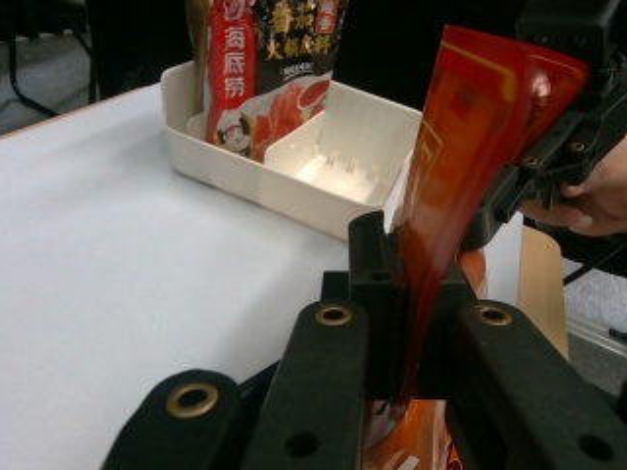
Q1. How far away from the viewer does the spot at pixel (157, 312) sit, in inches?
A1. 11.9 in

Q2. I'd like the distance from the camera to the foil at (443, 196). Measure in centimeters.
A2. 7.1 cm

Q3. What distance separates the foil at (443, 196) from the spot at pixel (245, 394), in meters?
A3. 0.045 m

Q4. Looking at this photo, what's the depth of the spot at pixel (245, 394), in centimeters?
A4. 6.4 cm

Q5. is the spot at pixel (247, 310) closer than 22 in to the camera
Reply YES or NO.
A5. YES

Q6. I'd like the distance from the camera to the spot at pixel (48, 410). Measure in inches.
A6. 9.5 in

